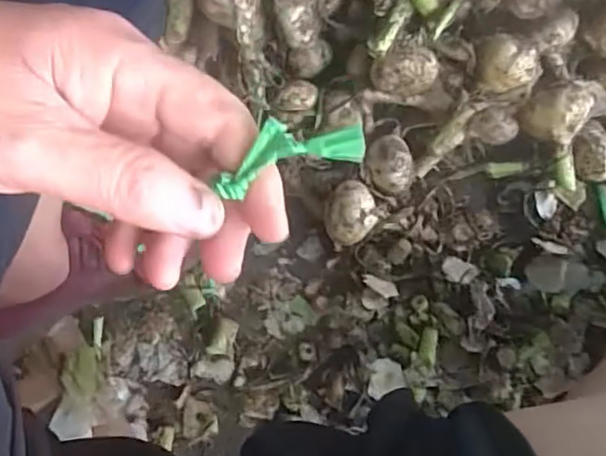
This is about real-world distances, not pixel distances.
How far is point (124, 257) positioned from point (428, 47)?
1.319 feet

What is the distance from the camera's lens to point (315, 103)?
581 millimetres

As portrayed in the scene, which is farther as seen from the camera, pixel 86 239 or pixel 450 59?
pixel 450 59

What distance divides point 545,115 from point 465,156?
86 millimetres

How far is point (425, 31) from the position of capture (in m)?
0.531

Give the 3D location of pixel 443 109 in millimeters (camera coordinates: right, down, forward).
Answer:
(134, -112, 581)

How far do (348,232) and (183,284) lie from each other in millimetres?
158

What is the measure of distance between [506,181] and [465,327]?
6.16 inches

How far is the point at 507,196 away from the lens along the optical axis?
58.5 centimetres

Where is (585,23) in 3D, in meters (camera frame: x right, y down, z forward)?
(0.251, -0.181, 0.544)

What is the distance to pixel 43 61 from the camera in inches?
6.50

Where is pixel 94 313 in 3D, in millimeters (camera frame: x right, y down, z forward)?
(-191, 78, 561)

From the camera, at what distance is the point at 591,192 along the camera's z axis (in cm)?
59.1

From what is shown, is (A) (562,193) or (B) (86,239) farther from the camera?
(A) (562,193)

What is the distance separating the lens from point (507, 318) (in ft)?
1.721

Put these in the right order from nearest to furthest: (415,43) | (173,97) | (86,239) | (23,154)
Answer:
(23,154) → (173,97) → (86,239) → (415,43)

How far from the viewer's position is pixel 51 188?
0.167m

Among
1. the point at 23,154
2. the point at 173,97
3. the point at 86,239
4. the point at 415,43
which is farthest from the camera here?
the point at 415,43

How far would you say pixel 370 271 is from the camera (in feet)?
1.822

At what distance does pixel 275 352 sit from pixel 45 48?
418 millimetres

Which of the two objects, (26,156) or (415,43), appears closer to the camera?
(26,156)

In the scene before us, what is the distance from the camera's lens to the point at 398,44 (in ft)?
1.752

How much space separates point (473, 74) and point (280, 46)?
18.2 centimetres
